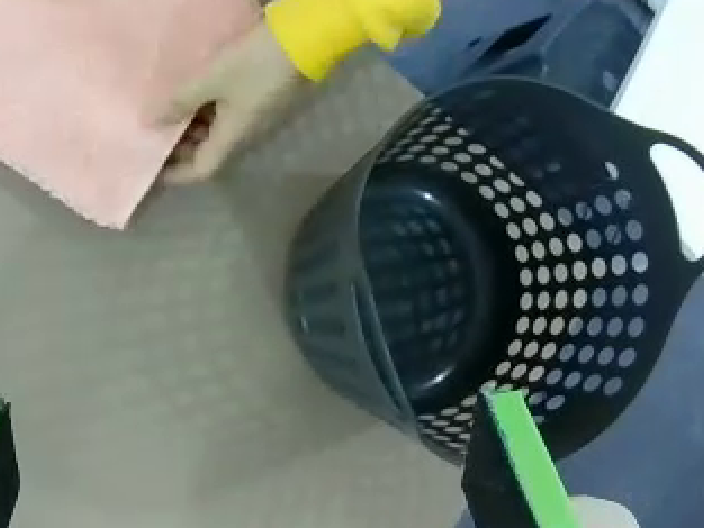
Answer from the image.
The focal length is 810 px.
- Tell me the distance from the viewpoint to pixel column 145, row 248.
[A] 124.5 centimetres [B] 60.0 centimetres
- [B]
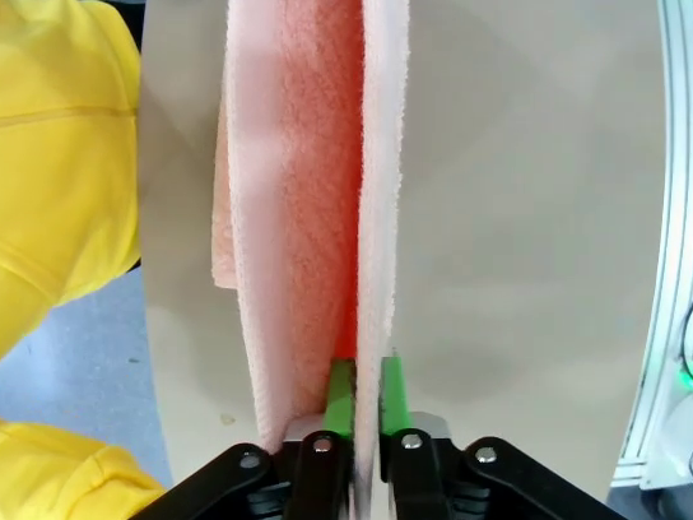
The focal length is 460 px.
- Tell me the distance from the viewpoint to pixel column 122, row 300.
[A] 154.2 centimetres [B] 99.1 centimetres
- [A]
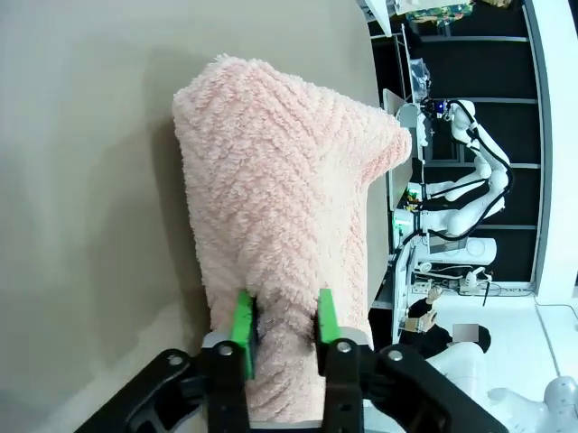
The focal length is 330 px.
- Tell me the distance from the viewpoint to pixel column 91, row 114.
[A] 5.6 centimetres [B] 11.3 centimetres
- [B]
